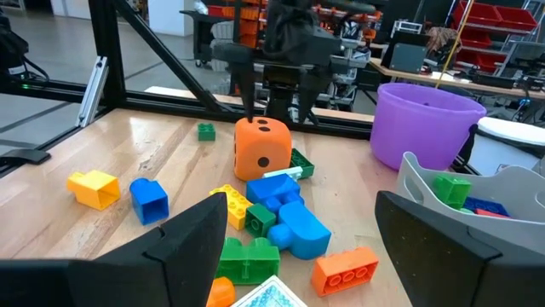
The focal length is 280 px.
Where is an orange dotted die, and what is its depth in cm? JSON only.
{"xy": [261, 136], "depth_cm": 38.9}
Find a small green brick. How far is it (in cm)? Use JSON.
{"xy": [451, 187], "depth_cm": 36.3}
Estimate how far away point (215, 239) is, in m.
0.090
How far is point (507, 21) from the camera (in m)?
3.547
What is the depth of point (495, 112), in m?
3.263
